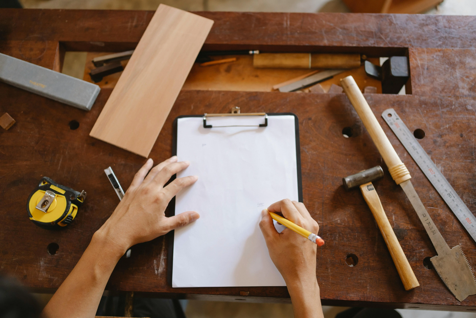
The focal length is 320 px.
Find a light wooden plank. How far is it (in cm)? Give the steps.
Pixel: (152, 80)
Opposite edges: (116, 144), (189, 13)
Size in pixels = √((189 − 116)² + (144 − 13)²) = 150 px
Physical size ≈ 28.4 cm
Depth = focal length × physical size ÷ size in pixels = 320 × 28.4 ÷ 150 = 60.6 cm
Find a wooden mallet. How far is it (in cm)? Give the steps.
Pixel: (382, 221)
Opposite edges: (360, 172), (412, 287)
Size in pixels = √((412 − 360)² + (287 − 172)²) = 126 px
Physical size ≈ 20.8 cm
Depth = focal length × physical size ÷ size in pixels = 320 × 20.8 ÷ 126 = 52.8 cm
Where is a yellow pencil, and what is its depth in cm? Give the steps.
Pixel: (298, 229)
Opposite edges: (268, 211), (323, 243)
Size in pixels = √((323 − 268)² + (243 − 211)²) = 64 px
Physical size ≈ 9.2 cm
Depth = focal length × physical size ÷ size in pixels = 320 × 9.2 ÷ 64 = 46.0 cm
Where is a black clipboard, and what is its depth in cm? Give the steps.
Pixel: (173, 152)
Opposite edges: (165, 235), (291, 112)
Size in pixels = √((291 − 165)² + (235 − 112)²) = 176 px
Physical size ≈ 30.1 cm
Depth = focal length × physical size ÷ size in pixels = 320 × 30.1 ÷ 176 = 54.7 cm
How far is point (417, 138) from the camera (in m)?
0.58
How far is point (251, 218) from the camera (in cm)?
54.5
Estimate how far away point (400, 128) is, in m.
0.58
